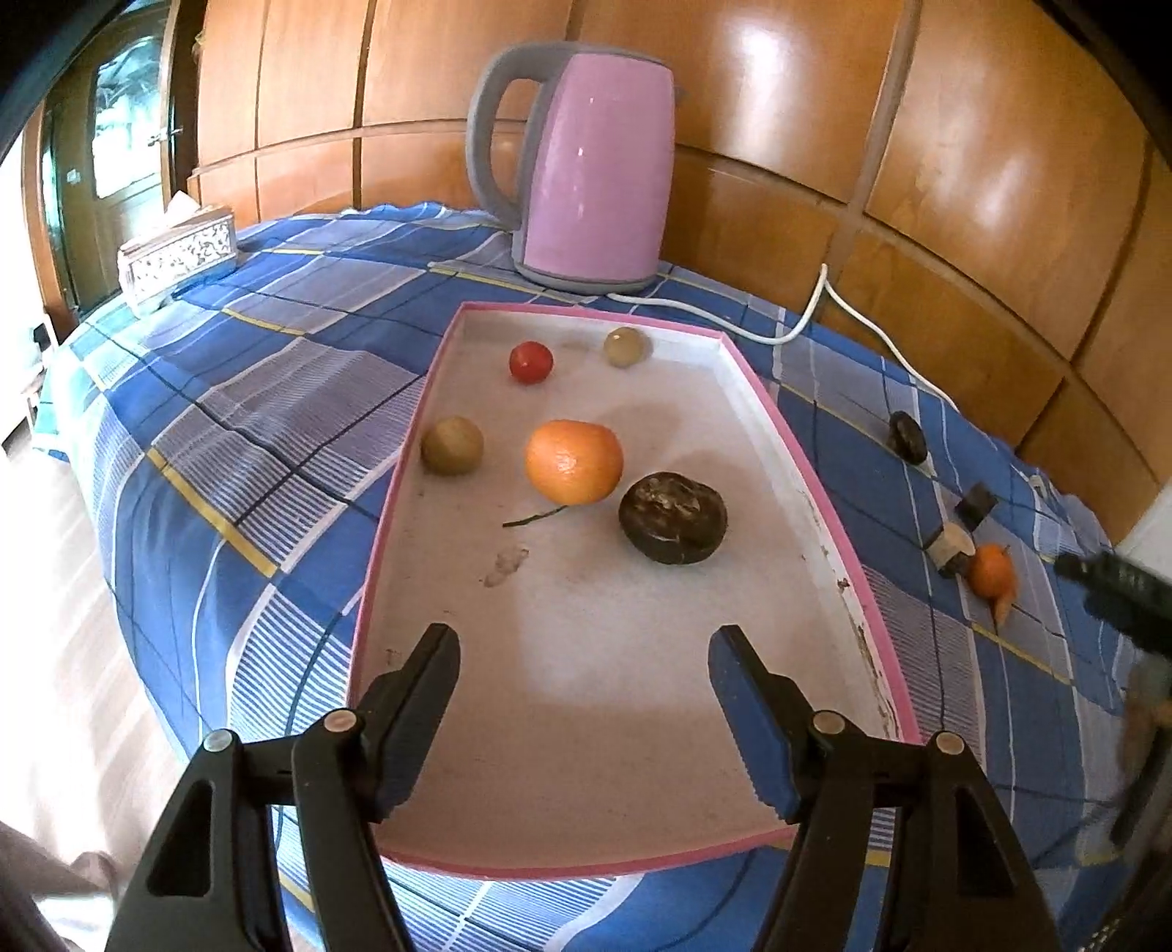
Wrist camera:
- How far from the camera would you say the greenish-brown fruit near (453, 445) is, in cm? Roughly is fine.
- Around 19 cm
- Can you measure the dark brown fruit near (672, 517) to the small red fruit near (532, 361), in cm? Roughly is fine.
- Around 13 cm
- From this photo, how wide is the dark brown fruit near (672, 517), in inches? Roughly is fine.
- Around 2 in
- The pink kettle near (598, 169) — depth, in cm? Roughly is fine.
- Around 30 cm
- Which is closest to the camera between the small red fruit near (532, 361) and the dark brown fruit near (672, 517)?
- The dark brown fruit
